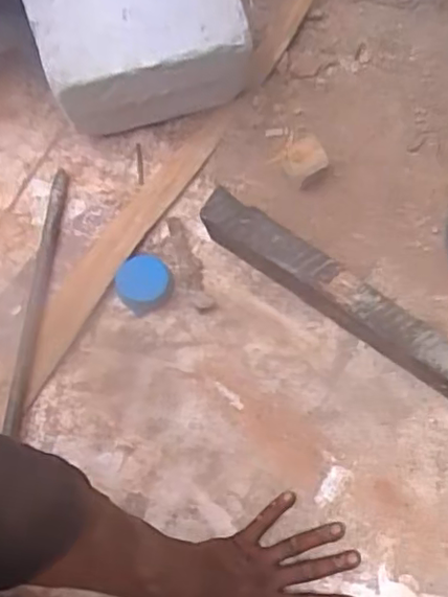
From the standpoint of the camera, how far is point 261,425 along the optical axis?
0.630 m

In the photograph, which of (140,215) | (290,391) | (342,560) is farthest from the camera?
(140,215)

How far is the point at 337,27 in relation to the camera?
74.4 centimetres

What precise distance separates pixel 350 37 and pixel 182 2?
0.196 m

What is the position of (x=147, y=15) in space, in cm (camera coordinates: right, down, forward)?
(-6.6, -26.1, 67.1)

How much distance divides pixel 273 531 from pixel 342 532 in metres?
0.068

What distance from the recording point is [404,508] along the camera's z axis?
57.7 cm

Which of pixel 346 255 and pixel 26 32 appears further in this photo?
pixel 26 32

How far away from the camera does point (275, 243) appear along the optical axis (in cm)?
61.3

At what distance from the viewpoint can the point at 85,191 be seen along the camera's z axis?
739 millimetres

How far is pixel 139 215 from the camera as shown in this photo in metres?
0.713

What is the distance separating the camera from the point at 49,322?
702 millimetres

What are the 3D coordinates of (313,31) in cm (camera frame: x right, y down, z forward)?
(10.4, -28.6, 74.2)

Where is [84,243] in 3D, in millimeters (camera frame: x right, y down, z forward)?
(-142, -52, 717)

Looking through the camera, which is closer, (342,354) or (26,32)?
(342,354)

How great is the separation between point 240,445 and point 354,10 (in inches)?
20.00

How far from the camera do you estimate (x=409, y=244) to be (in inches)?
26.23

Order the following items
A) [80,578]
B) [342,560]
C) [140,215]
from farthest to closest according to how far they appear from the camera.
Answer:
[140,215] > [342,560] > [80,578]

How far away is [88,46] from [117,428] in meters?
0.365

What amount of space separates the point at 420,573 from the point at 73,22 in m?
0.626

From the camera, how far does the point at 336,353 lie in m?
0.640

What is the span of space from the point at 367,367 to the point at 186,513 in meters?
0.235

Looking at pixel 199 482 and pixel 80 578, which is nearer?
pixel 80 578
